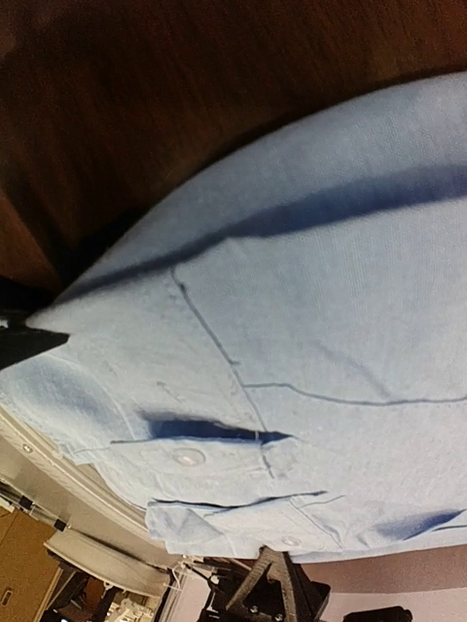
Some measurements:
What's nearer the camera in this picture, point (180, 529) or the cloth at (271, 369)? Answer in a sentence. Comparing point (180, 529) with the cloth at (271, 369), the nearer to the camera is the cloth at (271, 369).
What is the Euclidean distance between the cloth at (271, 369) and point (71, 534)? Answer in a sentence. Measured point to point, the cloth at (271, 369) and point (71, 534) are 33.1 inches apart.
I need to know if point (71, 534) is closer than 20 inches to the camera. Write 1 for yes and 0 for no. 0
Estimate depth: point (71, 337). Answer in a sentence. Point (71, 337) is at a depth of 3.7 inches.
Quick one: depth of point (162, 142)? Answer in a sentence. The picture puts point (162, 142) at a depth of 2.5 inches.
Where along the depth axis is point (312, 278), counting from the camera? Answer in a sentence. Point (312, 278) has a depth from the camera of 2.6 inches.
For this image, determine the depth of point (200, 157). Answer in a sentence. The estimated depth of point (200, 157) from the camera is 2.4 inches.
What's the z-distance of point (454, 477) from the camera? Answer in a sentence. From the viewpoint of this photo, point (454, 477) is 3.8 inches away.
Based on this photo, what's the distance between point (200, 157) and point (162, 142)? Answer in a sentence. From point (200, 157) to point (162, 142) it is 0.4 inches.
